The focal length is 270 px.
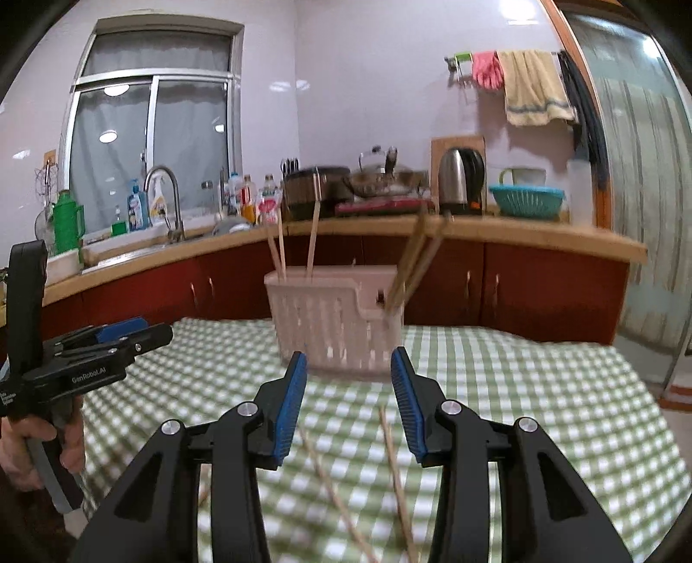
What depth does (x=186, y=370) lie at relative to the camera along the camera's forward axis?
1.260ft

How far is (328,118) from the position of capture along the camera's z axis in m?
1.356

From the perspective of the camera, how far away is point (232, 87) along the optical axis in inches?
47.03

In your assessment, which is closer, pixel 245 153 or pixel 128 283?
pixel 128 283

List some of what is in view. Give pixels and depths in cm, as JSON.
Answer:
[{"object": "pale slotted utensil holder", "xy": [337, 321], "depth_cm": 32.5}, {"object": "sink tap", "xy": [175, 197], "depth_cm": 97.0}, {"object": "teal basket", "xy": [526, 199], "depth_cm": 64.6}]

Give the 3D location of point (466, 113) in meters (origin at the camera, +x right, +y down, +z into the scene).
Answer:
(0.511, -0.775, 0.878)

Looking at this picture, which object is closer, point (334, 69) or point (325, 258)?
point (325, 258)

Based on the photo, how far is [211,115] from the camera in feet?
4.083

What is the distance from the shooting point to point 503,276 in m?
0.528

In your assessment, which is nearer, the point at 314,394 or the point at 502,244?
the point at 314,394

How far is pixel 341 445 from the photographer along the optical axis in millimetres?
245

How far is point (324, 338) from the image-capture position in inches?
13.40

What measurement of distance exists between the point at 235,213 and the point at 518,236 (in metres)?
1.205

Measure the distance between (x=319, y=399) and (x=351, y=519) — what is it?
6.82 inches

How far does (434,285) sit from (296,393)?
60.9 cm

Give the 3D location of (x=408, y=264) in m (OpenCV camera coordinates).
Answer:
(0.058, -0.028, 0.257)

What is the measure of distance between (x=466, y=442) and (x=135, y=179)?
1.474 m

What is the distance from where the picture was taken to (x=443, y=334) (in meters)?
0.468
